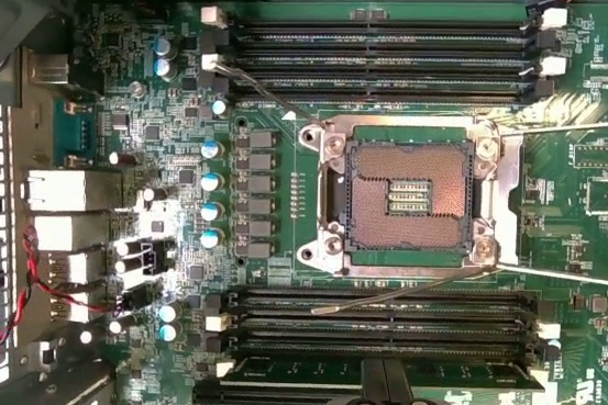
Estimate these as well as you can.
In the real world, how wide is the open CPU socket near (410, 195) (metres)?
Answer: Just about 0.086 m.
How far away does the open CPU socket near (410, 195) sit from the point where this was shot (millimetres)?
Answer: That's 204 mm.
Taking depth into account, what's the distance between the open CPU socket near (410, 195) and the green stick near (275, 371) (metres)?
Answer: It comes to 0.101 m.
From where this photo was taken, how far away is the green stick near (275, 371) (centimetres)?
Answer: Depth: 19.1 cm.
